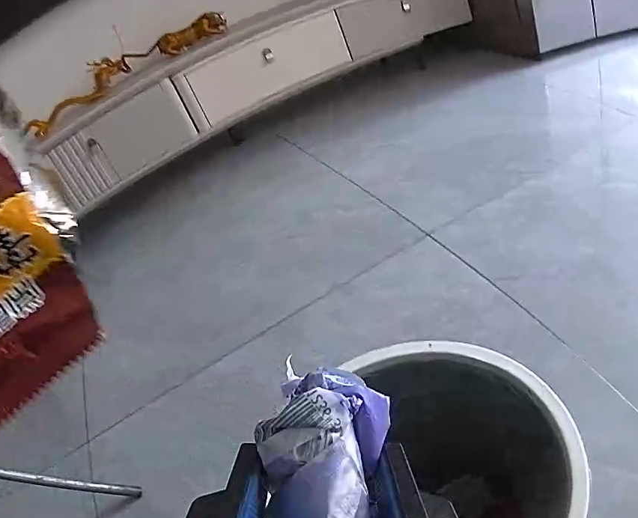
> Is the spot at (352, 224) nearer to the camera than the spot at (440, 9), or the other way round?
The spot at (352, 224) is closer.
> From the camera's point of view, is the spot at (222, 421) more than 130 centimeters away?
no
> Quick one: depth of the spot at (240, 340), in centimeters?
The spot at (240, 340) sits about 85.3 centimeters away.
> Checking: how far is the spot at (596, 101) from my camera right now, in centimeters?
About 119.3 centimeters.
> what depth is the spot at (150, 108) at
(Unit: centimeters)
Looks like 137.2 centimeters.
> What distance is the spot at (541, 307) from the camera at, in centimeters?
Its depth is about 69.5 centimeters.
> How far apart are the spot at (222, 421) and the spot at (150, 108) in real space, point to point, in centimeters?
Estimated: 107.8 centimeters.
